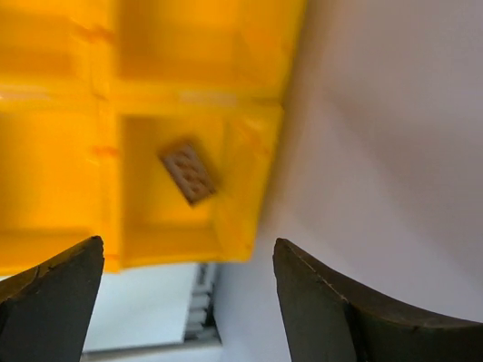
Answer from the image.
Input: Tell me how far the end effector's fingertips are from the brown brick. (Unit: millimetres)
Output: It measures 182 mm.
